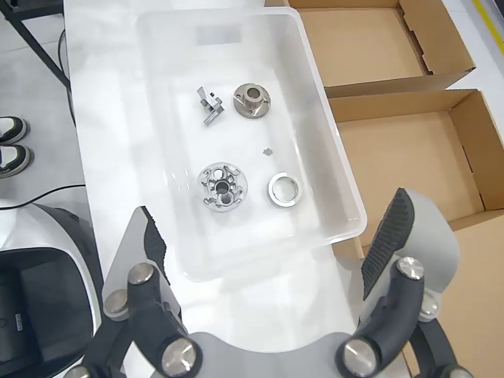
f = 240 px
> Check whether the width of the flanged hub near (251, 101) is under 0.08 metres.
Yep.
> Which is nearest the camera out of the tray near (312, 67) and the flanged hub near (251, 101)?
tray
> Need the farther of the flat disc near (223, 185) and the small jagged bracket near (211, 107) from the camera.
small jagged bracket
